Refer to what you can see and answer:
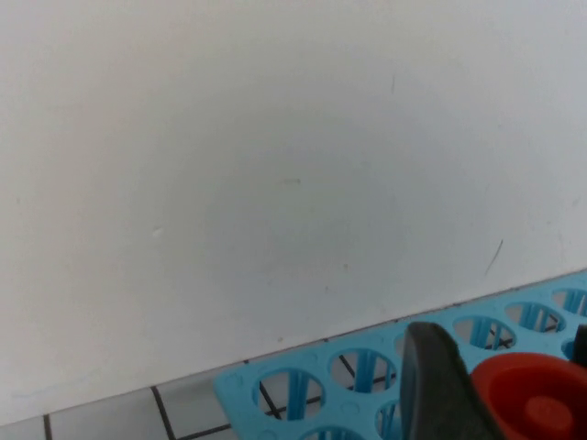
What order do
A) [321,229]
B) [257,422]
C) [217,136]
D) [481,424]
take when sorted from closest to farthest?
[481,424] < [257,422] < [217,136] < [321,229]

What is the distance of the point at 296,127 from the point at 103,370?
0.534 ft

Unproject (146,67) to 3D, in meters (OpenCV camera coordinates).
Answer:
(-0.061, -0.066, 0.232)

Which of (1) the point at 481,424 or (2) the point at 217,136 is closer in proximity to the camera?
(1) the point at 481,424

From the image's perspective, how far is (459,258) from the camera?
360 millimetres

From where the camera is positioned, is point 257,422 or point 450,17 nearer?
point 257,422

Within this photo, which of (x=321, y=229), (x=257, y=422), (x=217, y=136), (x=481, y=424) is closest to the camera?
(x=481, y=424)

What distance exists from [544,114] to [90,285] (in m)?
0.271

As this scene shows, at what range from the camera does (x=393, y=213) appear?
0.321 m

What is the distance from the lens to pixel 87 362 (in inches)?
11.42

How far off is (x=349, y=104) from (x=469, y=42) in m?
0.072

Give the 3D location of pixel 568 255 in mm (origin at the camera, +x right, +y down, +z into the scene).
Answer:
(197, 21, 406)

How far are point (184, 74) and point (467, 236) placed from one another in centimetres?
20.6

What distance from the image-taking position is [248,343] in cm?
32.2

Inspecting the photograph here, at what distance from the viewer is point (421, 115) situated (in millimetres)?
298

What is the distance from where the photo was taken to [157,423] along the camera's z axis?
297mm

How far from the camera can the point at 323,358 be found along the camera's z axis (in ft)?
0.844

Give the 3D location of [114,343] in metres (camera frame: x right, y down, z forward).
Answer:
(-0.093, 0.061, 0.290)

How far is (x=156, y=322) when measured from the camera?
293 millimetres

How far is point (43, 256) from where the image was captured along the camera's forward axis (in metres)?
0.253

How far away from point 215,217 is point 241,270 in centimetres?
3.7

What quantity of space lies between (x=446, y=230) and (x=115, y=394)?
0.704 ft
